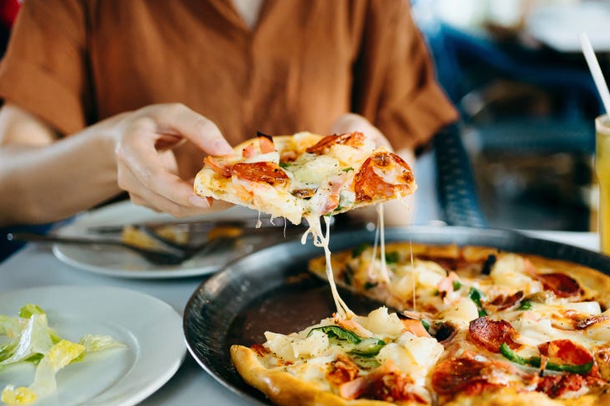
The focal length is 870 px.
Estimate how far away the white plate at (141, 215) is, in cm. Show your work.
Edges: (55, 232), (271, 240)
Physical size ~ 18.7 cm
Size in the image = sqrt((271 - 55)**2 + (240 - 232)**2) = 216 px
Depth = focal length * physical size / size in the image = 870 * 18.7 / 216 = 75.3 cm
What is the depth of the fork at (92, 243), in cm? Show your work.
Edges: (12, 232), (186, 261)
Physical size ~ 14.9 cm
Size in the image = sqrt((186 - 12)**2 + (261 - 232)**2) = 176 px
Depth = focal length * physical size / size in the image = 870 * 14.9 / 176 = 73.7 cm
